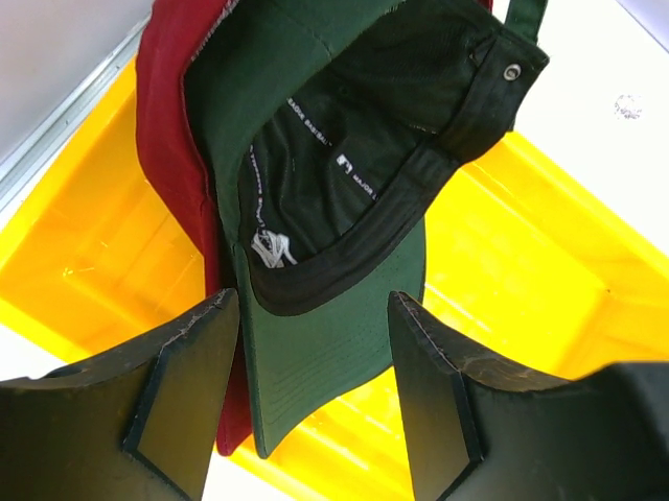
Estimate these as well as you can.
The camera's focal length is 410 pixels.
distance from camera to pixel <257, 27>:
120 mm
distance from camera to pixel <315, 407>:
252 mm
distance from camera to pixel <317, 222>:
269 mm
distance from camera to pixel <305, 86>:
260 mm
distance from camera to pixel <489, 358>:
85 mm
